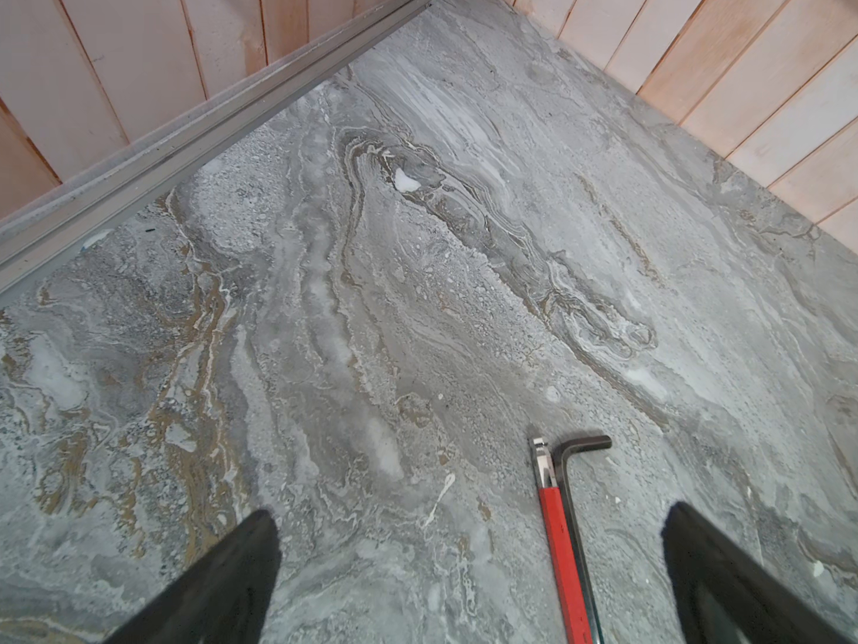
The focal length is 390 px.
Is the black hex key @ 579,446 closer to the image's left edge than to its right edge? no
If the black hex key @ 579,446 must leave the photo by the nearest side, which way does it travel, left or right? right
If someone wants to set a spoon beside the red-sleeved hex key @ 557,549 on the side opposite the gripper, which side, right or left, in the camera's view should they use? right
